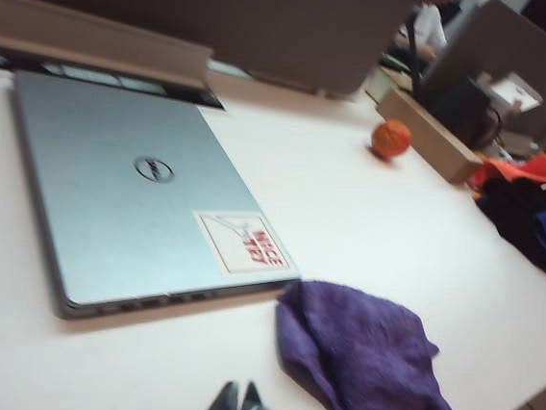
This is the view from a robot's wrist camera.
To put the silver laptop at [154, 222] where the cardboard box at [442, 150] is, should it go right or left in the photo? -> right
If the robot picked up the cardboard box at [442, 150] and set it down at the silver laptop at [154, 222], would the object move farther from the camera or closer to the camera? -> closer
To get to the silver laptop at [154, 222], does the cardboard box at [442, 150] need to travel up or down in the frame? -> down
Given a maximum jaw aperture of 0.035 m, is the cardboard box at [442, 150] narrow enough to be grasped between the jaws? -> no
